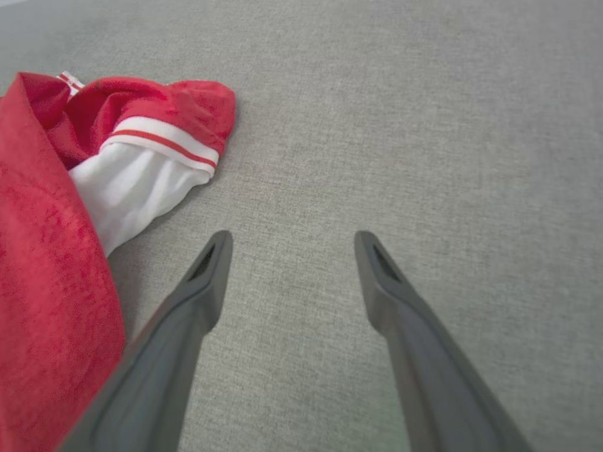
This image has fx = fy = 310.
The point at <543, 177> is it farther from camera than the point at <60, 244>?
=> yes
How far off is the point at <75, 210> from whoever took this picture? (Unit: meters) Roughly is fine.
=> 0.15
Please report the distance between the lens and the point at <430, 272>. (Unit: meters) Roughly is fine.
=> 0.16
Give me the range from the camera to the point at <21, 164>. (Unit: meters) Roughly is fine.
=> 0.14
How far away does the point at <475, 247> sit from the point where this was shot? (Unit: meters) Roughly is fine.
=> 0.16
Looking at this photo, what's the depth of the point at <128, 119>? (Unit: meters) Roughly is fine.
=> 0.16
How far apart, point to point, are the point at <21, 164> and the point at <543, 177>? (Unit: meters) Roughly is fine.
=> 0.27
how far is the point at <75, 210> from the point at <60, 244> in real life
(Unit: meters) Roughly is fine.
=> 0.02
